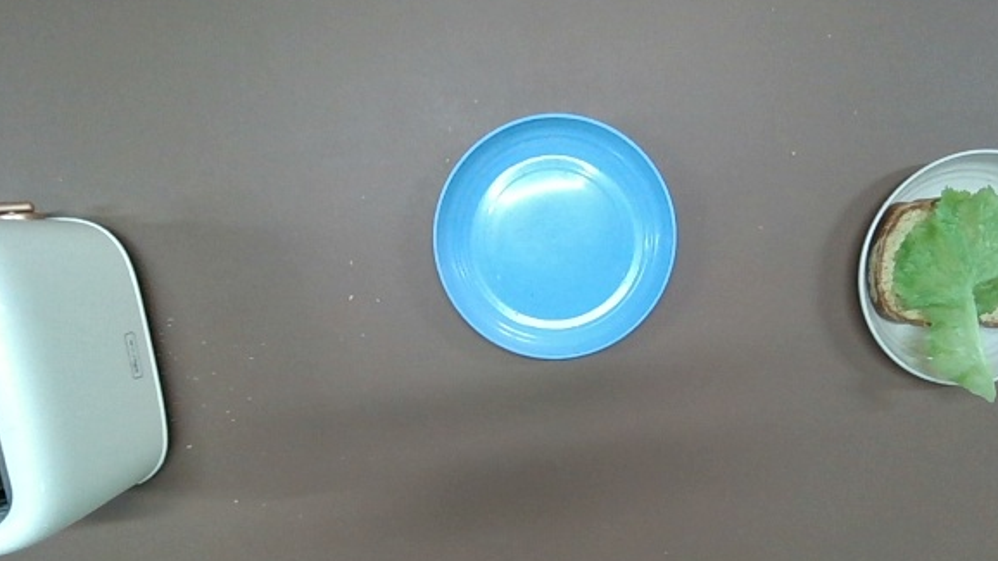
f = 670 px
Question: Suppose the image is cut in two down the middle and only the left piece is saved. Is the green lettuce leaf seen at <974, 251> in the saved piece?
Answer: No.

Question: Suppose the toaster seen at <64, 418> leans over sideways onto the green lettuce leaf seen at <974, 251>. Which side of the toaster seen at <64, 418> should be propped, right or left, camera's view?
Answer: Right.

